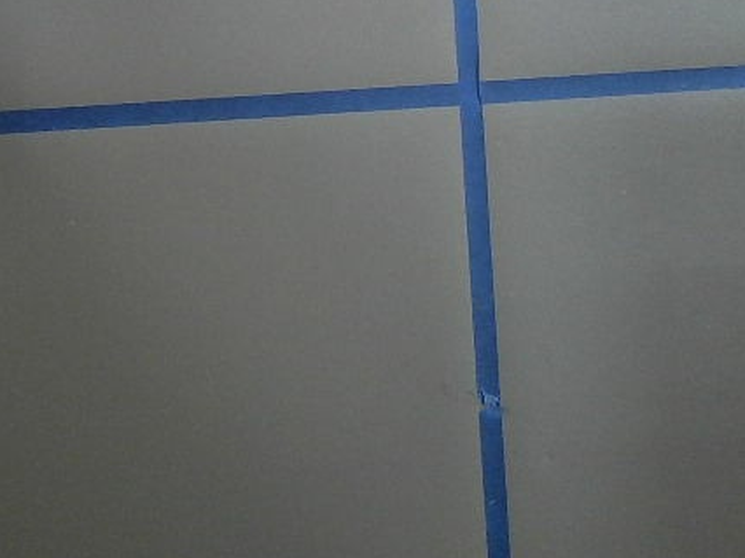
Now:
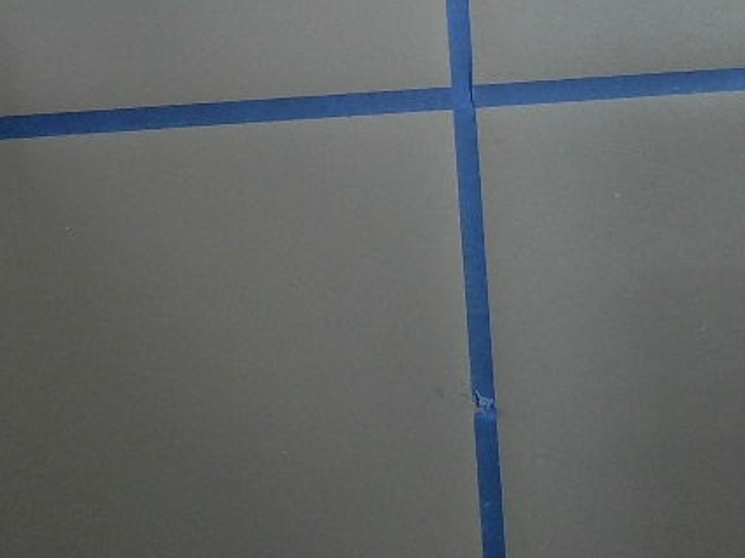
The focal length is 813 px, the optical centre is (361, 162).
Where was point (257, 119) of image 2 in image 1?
[263, 115]
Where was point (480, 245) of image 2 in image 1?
[486, 242]
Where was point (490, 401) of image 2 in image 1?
[495, 399]
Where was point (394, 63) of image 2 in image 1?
[401, 59]
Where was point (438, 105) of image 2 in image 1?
[444, 101]
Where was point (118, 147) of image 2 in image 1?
[122, 142]
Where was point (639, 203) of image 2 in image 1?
[646, 201]
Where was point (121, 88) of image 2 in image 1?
[126, 82]
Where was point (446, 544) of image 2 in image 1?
[451, 542]
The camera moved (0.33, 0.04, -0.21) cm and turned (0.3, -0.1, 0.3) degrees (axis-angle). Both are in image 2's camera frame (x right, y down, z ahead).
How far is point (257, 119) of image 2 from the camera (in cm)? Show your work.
Same point in image 1: (263, 115)
Lens distortion: small
Without the rotation = (263, 115) rotated by (-0.3, 0.1, -0.3) degrees = (264, 120)
Disparity in x = 264 - 257 = 7 px, too small to triangulate
Depth ≈ 35.4 cm
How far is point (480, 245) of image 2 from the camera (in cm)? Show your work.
Same point in image 1: (486, 242)
Lens distortion: small
Without the rotation = (486, 242) rotated by (-0.3, 0.1, -0.3) degrees = (488, 246)
Disparity in x = 488 - 480 = 8 px, too small to triangulate
Depth ≈ 35.5 cm
